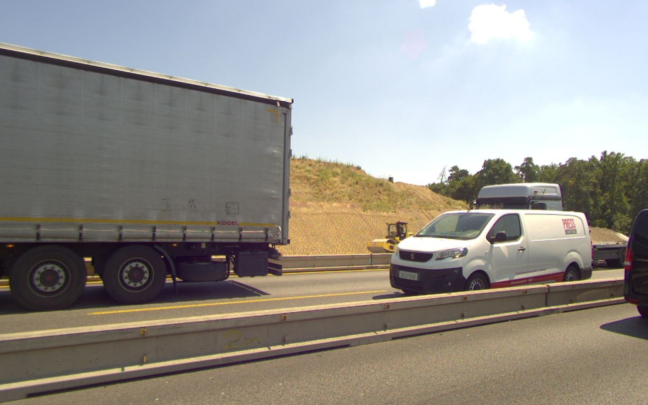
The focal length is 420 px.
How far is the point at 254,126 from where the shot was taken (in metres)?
8.42

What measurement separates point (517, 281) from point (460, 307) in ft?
9.61

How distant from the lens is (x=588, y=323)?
20.9ft

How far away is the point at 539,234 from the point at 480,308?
11.3 ft

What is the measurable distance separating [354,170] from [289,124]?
187 ft

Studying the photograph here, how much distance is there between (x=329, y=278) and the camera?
1083 cm

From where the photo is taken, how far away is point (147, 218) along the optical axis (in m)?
7.35

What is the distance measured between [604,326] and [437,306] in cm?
263

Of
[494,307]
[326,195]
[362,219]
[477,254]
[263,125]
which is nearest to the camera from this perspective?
[494,307]

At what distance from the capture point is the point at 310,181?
357 inches

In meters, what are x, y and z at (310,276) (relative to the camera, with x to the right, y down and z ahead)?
(-0.36, 1.92, 11.14)

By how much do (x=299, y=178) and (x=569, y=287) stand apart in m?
5.69

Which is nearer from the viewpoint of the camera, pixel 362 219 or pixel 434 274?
pixel 434 274

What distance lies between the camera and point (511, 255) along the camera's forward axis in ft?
27.5

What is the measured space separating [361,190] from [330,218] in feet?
54.4

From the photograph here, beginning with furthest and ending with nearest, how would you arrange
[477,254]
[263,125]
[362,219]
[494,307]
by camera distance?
[362,219] → [263,125] → [477,254] → [494,307]

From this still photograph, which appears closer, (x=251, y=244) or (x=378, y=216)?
(x=251, y=244)

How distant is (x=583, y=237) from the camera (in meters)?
9.98

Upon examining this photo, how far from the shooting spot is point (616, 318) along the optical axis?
6792 millimetres

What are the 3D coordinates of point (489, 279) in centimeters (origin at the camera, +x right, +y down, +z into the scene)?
(322, 144, 809)

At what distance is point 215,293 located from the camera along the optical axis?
8.21m

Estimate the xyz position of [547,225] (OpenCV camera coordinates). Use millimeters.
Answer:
(4906, 491, 9231)

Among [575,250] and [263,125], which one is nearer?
[263,125]
